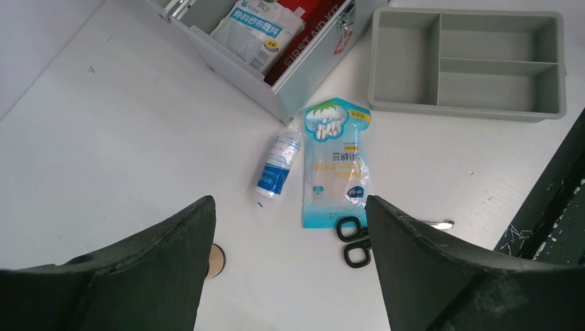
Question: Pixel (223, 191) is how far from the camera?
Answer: Approx. 16.3 in.

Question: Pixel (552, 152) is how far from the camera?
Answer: Approx. 14.9 in.

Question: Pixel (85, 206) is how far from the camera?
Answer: Approx. 17.0 in.

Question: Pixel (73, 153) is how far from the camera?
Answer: Approx. 17.8 in.

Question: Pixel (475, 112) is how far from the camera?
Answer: Approx. 14.5 in.

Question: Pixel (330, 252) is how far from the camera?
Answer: Approx. 15.1 in.

